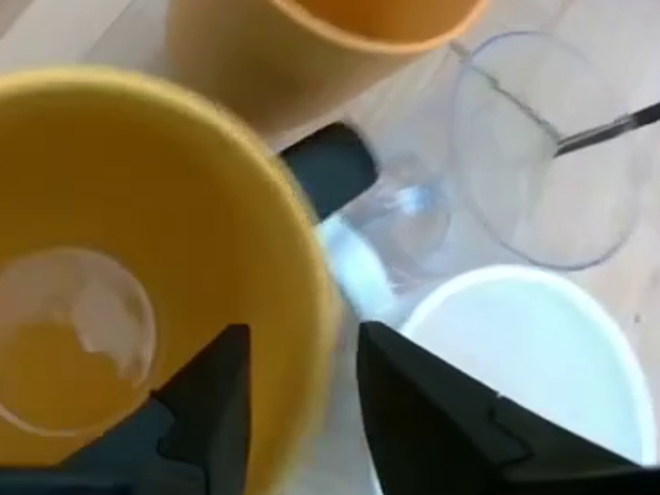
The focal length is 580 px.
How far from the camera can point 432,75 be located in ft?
1.038

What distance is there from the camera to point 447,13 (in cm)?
14.7

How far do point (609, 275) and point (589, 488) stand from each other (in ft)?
1.123

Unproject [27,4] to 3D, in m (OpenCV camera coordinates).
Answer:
(-0.130, -0.105, 0.230)

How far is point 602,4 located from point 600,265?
17.3cm

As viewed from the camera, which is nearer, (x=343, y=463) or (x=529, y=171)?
(x=343, y=463)

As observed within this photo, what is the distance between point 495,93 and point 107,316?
0.259 meters

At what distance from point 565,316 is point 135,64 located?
19.9 centimetres

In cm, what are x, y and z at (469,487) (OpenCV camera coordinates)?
(1.5, 2.6, 6.5)

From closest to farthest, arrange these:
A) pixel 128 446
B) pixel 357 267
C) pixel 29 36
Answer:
pixel 128 446, pixel 357 267, pixel 29 36

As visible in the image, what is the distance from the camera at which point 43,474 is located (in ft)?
0.107

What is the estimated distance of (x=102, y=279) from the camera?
0.171m

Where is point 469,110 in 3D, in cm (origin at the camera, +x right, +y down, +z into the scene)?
(7.5, -7.5, 32.9)

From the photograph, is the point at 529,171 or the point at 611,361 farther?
the point at 529,171

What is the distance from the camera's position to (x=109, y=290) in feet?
0.564

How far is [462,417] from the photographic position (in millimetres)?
70

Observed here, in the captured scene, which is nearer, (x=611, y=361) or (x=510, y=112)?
(x=611, y=361)

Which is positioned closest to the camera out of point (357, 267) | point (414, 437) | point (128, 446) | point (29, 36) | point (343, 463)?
point (128, 446)

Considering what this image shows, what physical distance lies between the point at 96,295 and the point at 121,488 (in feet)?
0.495

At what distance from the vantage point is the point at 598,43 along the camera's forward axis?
15.29 inches

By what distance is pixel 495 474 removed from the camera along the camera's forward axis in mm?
60

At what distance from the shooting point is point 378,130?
286mm

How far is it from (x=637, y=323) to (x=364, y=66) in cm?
29.9
